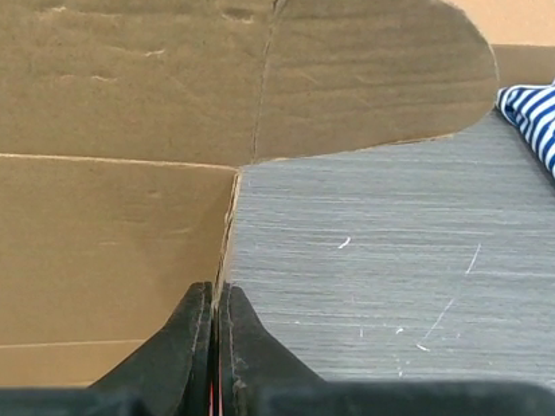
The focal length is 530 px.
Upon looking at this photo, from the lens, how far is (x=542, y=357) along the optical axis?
1.179 feet

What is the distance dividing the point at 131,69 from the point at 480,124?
0.40 m

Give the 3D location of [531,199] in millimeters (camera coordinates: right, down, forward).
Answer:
(193, -6, 426)

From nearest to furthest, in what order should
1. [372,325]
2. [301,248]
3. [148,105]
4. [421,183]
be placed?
[148,105] < [372,325] < [301,248] < [421,183]

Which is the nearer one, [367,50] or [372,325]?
[367,50]

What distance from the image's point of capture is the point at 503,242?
1.325ft

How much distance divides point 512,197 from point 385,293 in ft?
0.44

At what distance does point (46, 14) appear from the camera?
0.356ft

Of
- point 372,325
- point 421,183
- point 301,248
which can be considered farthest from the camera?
point 421,183

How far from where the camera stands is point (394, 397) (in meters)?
0.04

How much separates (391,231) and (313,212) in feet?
0.19

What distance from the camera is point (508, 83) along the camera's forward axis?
46.4cm

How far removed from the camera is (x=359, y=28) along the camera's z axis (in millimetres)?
117

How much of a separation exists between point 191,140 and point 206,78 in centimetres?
2.2

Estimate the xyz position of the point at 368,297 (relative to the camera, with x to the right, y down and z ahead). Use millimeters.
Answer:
(62, 62, 371)

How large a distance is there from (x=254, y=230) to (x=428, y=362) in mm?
149

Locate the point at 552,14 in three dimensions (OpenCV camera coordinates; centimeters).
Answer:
(21.7, -15.4, 44.9)

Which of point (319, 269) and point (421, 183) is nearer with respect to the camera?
point (319, 269)

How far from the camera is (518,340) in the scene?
0.36 meters

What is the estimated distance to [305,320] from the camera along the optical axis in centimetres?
35.9

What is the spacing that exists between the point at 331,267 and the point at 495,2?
10.24 inches

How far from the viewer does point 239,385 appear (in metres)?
0.08

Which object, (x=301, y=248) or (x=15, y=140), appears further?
(x=301, y=248)
